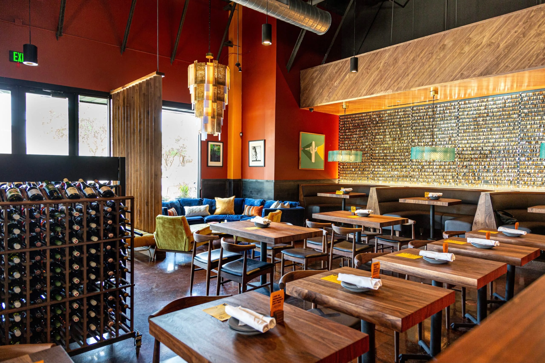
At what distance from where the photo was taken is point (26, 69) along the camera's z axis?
6.24m

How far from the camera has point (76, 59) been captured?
6.81 meters

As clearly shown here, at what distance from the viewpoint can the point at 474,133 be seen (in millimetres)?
7590

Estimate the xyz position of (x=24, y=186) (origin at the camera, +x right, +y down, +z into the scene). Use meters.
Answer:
(-1.91, 0.04, 2.64)

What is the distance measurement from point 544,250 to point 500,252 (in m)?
2.84

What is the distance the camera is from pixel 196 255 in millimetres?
4070

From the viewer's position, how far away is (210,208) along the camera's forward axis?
8.61 m

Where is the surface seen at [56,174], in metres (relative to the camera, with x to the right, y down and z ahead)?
(-1.71, -0.06, 2.72)

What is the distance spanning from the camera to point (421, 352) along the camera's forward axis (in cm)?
273

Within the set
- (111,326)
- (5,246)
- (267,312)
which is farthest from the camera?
(111,326)

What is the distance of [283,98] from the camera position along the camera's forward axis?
28.3 ft

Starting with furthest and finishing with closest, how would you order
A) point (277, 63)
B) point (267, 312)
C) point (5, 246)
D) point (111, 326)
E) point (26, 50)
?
point (277, 63) > point (26, 50) > point (111, 326) > point (5, 246) > point (267, 312)

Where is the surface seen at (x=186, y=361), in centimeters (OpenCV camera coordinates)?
(-36, 76, 145)

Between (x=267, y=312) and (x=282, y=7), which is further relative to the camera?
(x=282, y=7)

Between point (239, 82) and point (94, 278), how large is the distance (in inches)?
302

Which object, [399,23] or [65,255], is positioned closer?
[65,255]

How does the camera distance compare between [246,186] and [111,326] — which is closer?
[111,326]

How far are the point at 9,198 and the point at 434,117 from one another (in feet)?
27.4

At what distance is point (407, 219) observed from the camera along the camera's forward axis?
15.9ft

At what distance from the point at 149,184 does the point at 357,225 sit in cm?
362

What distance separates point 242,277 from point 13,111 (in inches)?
222

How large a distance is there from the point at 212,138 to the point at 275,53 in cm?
269

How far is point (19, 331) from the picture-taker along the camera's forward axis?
2.26 meters
